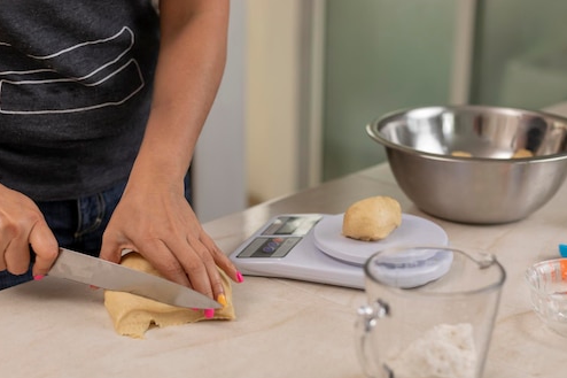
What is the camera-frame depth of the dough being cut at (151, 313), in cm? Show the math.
Opposite edges: (104, 305), (231, 280)
Actual span parallel to the image plane ≈ 13.2 cm
Span in the image = √((231 - 104)² + (305 - 280)²) = 129 px
Focal length ≈ 880 px
Distance from the camera = focal length · actual span / span in the image = 880 · 13.2 / 129 = 90.0 cm
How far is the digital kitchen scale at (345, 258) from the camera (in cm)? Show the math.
Opposite edges: (238, 247), (447, 245)
Actual span parallel to the image plane ≈ 24.3 cm
Span in the image = √((447 - 238)² + (247 - 245)²) = 209 px
Distance from the camera = focal length · actual span / span in the image = 880 · 24.3 / 209 = 102.3 cm
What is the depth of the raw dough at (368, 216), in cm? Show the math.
Opposite edges: (343, 218), (402, 218)
Actual span parallel to the image plane ≈ 6.8 cm
Span in the image = 402 - 343 = 59 px
Distance from the camera = focal length · actual span / span in the image = 880 · 6.8 / 59 = 101.4 cm
